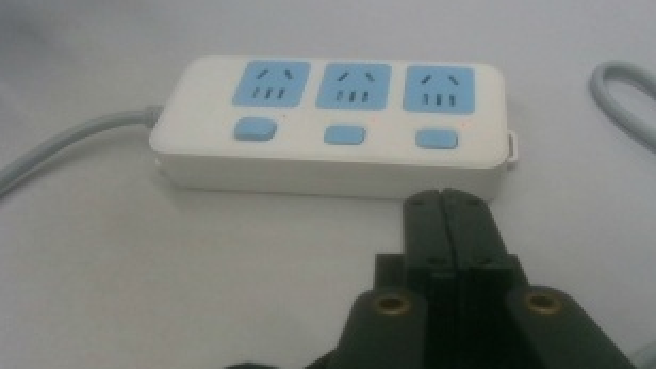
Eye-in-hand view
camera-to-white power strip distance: 214 mm
